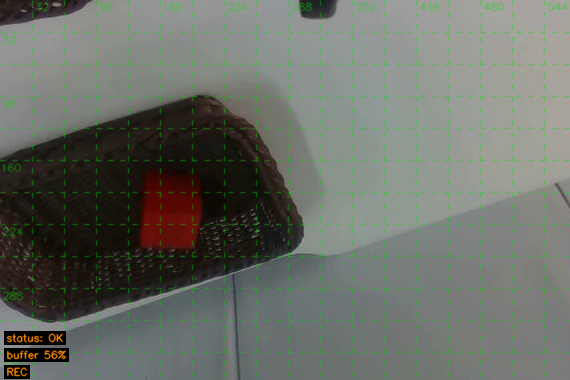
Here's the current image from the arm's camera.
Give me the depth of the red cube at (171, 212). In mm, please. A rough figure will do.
approx. 553mm

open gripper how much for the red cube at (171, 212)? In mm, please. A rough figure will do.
approx. 51mm

